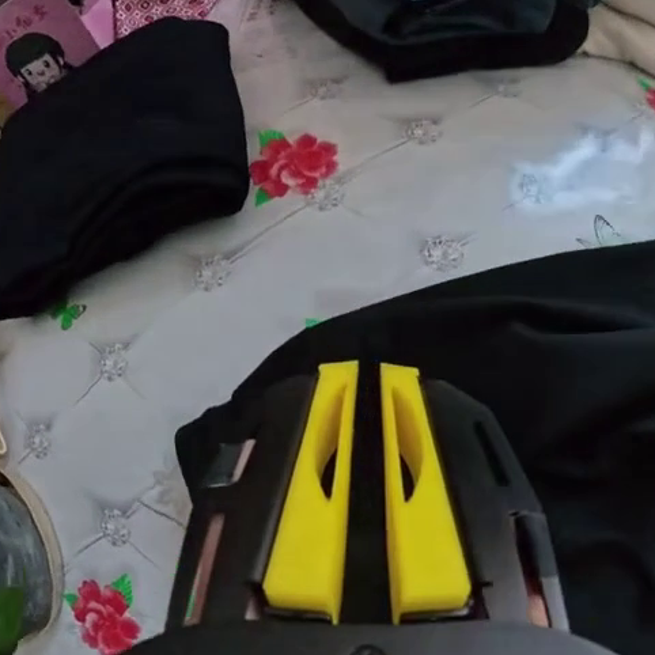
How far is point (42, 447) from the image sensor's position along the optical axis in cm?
26.8

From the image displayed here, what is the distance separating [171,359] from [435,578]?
0.813 feet

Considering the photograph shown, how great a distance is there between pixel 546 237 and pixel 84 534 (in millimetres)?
423

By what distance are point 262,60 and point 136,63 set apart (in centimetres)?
12.9

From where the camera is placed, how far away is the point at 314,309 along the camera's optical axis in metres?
0.259

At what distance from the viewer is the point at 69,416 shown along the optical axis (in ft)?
0.886

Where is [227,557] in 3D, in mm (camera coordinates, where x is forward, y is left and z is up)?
(64, 20, -43)

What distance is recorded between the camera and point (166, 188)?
23.5 centimetres

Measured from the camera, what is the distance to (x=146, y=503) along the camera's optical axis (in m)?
0.240

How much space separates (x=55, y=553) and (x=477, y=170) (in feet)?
1.501

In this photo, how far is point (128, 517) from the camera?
0.787 ft

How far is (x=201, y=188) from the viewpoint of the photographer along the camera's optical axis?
0.240 meters

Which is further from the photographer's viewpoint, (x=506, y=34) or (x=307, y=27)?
(x=307, y=27)

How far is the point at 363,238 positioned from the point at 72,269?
23.1 cm

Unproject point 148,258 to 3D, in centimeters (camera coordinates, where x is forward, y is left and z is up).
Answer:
(29.5, 14.6, 5.7)

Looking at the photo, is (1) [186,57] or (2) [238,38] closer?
(1) [186,57]

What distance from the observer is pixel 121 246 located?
0.272 m

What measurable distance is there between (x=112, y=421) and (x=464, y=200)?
31.2 cm

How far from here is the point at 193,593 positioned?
0.058 metres

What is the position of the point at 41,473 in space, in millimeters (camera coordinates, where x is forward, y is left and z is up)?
(262, 249, -115)

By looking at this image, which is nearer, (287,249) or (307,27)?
(287,249)
